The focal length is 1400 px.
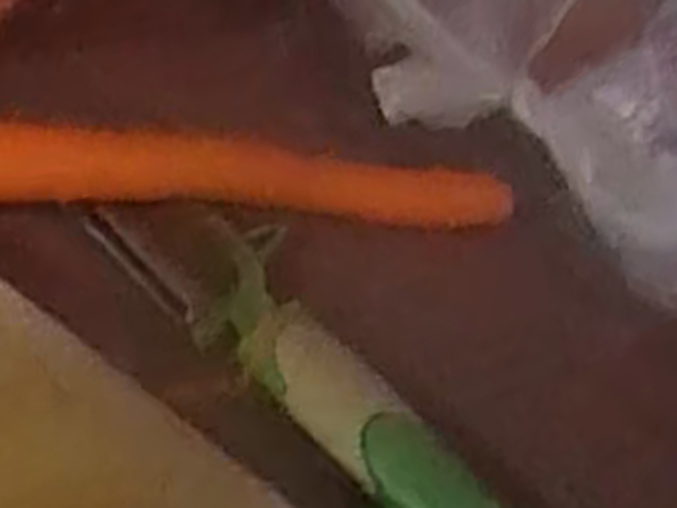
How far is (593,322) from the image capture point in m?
0.319

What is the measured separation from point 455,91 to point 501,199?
88 mm

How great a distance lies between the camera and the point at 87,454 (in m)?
0.257

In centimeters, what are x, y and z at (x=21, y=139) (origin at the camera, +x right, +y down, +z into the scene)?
(-7.2, -2.6, 31.7)

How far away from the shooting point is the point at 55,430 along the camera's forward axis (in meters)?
0.262

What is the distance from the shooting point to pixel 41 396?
26.9cm

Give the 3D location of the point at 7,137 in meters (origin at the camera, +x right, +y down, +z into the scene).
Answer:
(-0.076, -0.027, 0.317)

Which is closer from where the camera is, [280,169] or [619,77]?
[619,77]

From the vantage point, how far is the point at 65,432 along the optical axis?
26.2 centimetres

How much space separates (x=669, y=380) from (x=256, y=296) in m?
0.091

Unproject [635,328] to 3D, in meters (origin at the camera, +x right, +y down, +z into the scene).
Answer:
(0.066, 0.017, 0.318)

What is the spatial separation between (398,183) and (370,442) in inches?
2.63

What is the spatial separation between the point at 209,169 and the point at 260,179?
0.012 meters

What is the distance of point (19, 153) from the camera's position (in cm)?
31.7

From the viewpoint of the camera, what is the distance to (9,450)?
256 mm

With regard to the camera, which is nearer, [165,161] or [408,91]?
[408,91]

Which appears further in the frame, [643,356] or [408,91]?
[643,356]

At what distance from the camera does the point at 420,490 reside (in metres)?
0.286

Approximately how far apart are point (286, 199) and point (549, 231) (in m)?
0.061

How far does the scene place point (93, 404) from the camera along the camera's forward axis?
0.882ft

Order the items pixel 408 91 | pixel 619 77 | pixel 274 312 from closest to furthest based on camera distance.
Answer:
pixel 619 77
pixel 408 91
pixel 274 312

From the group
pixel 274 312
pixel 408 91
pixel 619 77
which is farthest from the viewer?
pixel 274 312

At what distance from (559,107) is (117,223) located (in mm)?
127
